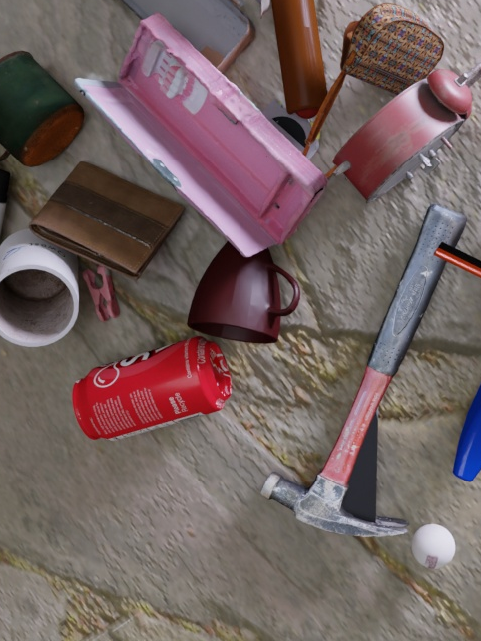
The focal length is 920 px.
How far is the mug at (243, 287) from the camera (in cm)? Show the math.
Edges: (193, 295), (300, 294)
Real size ~ 10.0 cm
Apparent size = sqrt((300 - 193)**2 + (295 - 294)**2) = 107 px
Depth = focal length * real size / apparent size = 920 * 10.0 / 107 = 86.0 cm
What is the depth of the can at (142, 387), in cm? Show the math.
Edges: (73, 410), (229, 367)
Real size ~ 15.7 cm
Apparent size = sqrt((229 - 73)**2 + (410 - 367)**2) = 162 px
Depth = focal length * real size / apparent size = 920 * 15.7 / 162 = 89.2 cm
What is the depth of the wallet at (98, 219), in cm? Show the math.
Edges: (52, 194), (161, 245)
Real size ~ 11.6 cm
Apparent size = sqrt((161 - 52)**2 + (245 - 194)**2) = 120 px
Depth = focal length * real size / apparent size = 920 * 11.6 / 120 = 88.9 cm
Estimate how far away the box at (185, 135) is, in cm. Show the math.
Edges: (123, 58), (295, 230)
Real size ~ 22.1 cm
Apparent size = sqrt((295 - 123)**2 + (230 - 58)**2) = 243 px
Depth = focal length * real size / apparent size = 920 * 22.1 / 243 = 83.7 cm
